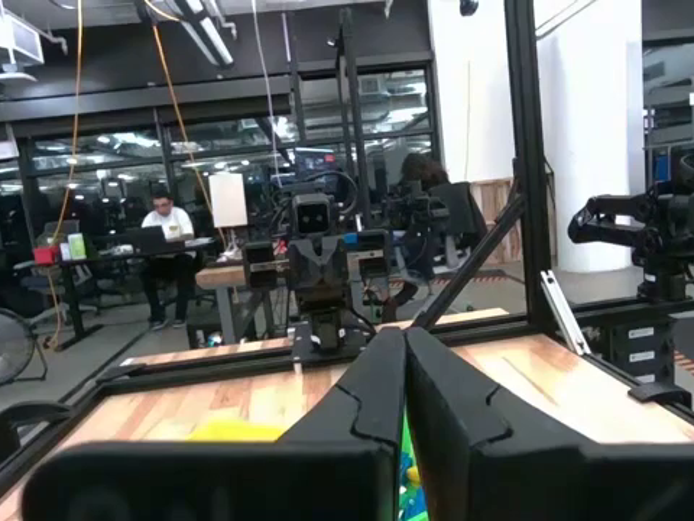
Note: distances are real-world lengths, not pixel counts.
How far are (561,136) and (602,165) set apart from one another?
1.370 feet

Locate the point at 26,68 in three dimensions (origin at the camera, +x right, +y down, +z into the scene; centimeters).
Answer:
(-276.0, -165.2, 410.7)

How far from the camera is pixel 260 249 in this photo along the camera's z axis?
0.598 metres

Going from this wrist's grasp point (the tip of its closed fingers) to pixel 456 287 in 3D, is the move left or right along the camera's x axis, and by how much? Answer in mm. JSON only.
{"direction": "right", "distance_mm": 168}

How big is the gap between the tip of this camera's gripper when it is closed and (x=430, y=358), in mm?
23

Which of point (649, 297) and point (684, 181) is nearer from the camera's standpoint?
point (684, 181)

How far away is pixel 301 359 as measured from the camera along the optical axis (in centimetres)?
75.1

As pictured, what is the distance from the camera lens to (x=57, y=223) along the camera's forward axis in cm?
416.0

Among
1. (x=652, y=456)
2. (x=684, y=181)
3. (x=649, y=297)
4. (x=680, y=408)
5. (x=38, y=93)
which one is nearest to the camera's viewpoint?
(x=652, y=456)

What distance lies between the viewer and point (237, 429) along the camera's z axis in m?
0.473

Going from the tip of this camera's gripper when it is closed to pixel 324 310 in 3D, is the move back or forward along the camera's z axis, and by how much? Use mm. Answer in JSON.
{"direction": "forward", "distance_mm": 653}

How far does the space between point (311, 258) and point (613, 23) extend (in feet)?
14.294

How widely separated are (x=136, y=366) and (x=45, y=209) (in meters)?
4.214

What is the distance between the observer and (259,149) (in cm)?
418.2

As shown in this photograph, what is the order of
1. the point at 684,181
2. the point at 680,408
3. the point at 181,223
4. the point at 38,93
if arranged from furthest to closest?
the point at 38,93, the point at 181,223, the point at 684,181, the point at 680,408

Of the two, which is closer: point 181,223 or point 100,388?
point 100,388

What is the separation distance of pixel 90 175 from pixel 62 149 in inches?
13.12

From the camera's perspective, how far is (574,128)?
388.1 cm

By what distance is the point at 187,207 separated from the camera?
13.807ft

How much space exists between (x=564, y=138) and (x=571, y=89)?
15.75 inches

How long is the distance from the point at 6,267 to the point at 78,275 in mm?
670

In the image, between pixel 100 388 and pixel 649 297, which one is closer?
pixel 100 388

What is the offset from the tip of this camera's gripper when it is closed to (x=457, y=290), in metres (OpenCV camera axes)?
(0.171, 0.029, 0.664)

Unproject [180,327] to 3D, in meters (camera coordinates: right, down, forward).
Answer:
(-1.416, 0.574, 4.016)

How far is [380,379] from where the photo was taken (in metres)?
0.077

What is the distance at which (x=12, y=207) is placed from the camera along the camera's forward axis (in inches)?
166.66

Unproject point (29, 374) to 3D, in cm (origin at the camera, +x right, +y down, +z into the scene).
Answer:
(-237.0, 85.0, 353.6)
